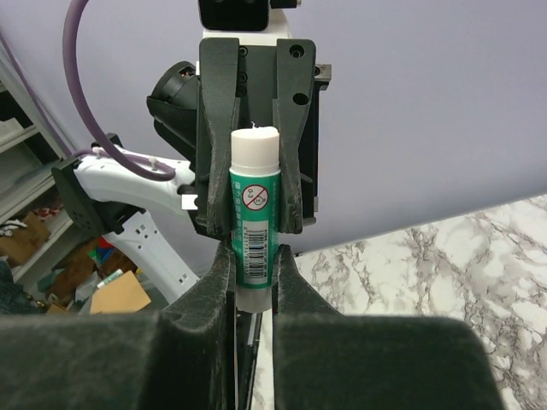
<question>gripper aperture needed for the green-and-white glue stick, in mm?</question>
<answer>15 millimeters.</answer>
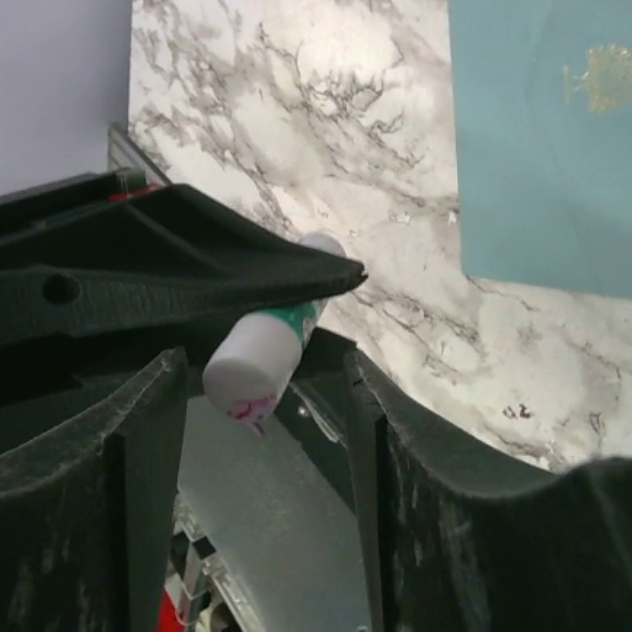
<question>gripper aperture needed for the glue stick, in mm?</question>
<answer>19 millimeters.</answer>
